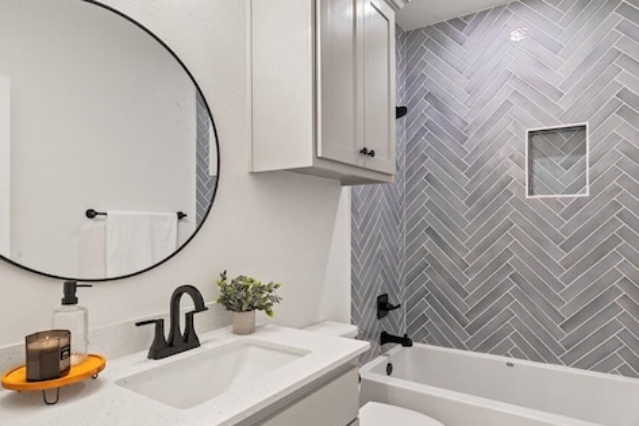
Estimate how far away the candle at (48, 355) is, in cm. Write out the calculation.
Opposite edges: (47, 330), (47, 380)
True span ~ 11.0 cm
Span in pixels = 380 - 330 = 50 px
Focal length ~ 390 px
Distance from the camera = focal length * true span / span in pixels = 390 * 11.0 / 50 = 85.8 cm
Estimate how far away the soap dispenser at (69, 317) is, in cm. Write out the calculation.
Opposite edges: (74, 280), (71, 364)
True span ~ 20.7 cm
Span in pixels = sqrt((74 - 71)**2 + (364 - 280)**2) = 84 px
Distance from the camera = focal length * true span / span in pixels = 390 * 20.7 / 84 = 96.1 cm
